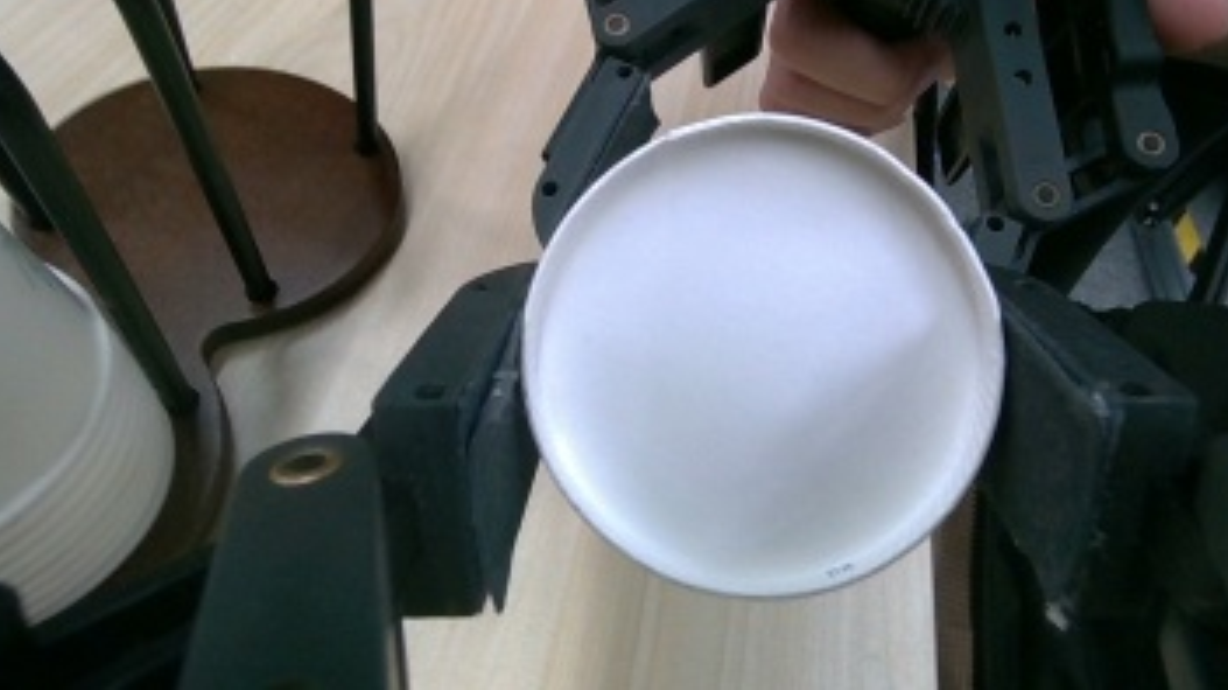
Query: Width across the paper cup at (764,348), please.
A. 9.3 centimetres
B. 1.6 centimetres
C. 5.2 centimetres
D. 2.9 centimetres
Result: C
